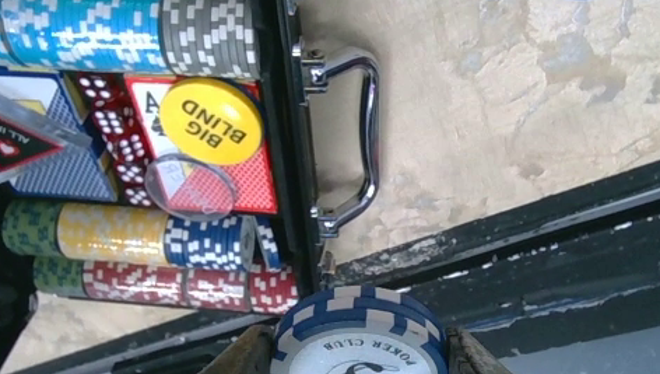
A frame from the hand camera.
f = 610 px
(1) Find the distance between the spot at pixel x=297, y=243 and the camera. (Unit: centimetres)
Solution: 36.0 centimeters
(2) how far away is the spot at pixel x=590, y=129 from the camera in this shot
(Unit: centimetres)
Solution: 31.5 centimeters
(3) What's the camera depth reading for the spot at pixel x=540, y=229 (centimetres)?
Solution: 37.5 centimeters
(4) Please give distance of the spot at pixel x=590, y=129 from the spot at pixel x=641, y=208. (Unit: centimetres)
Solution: 7.2 centimeters
